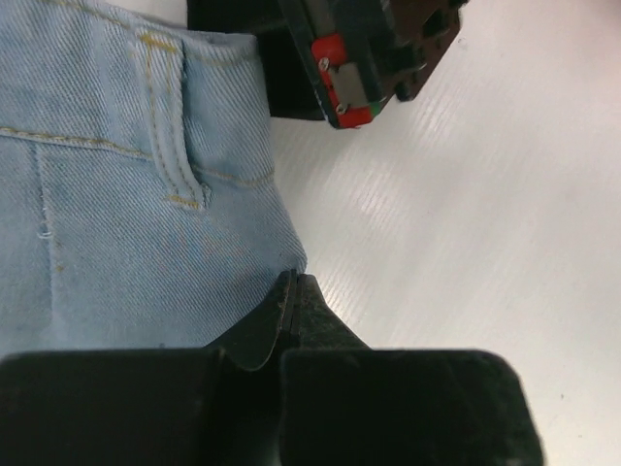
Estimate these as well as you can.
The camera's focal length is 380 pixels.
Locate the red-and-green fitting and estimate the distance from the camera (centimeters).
x=341, y=74, 8 centimetres
